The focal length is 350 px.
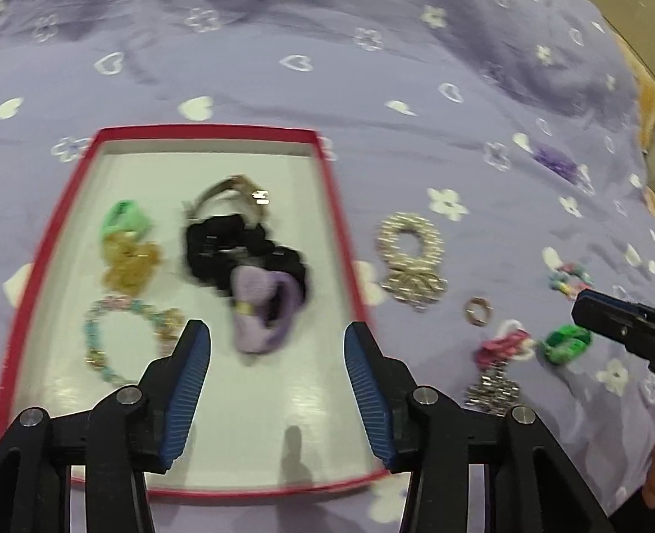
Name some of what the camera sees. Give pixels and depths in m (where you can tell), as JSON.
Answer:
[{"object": "black scrunchie", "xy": [231, 249], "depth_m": 0.224}, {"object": "pearl scrunchie", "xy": [411, 243], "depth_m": 0.285}, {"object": "bead bracelet", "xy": [124, 339]}, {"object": "red-rimmed tray", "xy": [51, 238], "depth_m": 0.186}, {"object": "lilac bow", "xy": [259, 316], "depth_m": 0.194}]

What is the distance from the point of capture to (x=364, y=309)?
20.4cm

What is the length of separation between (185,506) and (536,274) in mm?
346

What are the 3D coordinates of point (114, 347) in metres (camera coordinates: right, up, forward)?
(-0.126, -0.052, 0.178)

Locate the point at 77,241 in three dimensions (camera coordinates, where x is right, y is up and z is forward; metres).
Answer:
(-0.185, 0.016, 0.210)

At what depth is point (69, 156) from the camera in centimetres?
24.6

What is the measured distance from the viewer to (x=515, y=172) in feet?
1.311

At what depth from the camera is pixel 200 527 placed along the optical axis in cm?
12.9

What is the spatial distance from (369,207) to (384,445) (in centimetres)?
25.0

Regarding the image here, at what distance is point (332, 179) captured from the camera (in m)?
0.271

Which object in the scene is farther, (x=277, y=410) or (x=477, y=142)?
(x=477, y=142)

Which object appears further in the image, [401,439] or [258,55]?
[258,55]

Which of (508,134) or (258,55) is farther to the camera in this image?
(508,134)

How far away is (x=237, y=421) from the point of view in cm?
17.4

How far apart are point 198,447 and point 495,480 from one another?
15.6cm

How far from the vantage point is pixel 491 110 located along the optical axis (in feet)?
1.578

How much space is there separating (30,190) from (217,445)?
0.261m

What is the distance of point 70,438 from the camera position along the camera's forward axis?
0.187 feet
